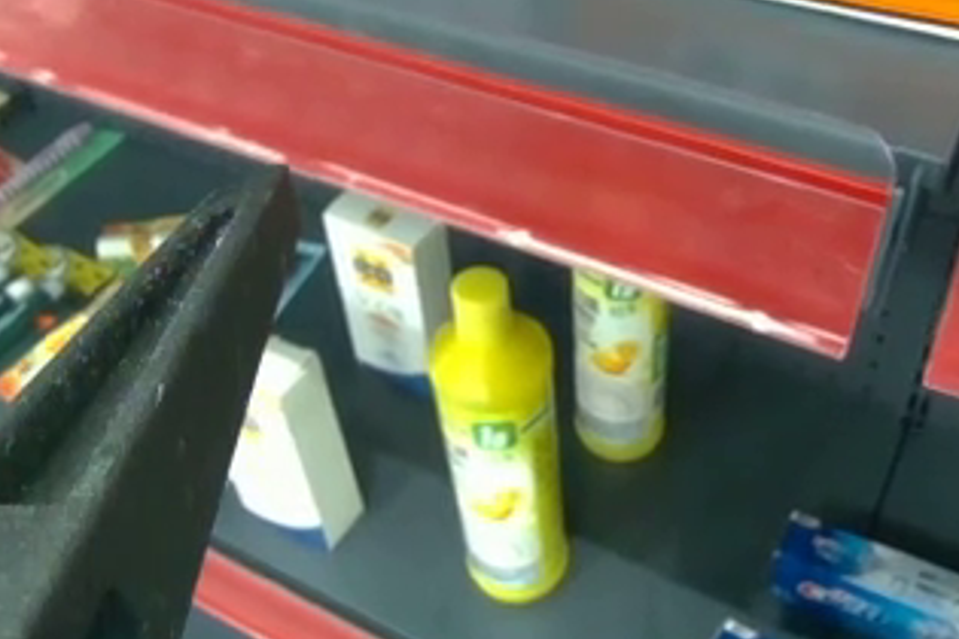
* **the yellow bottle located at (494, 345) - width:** 5 centimetres
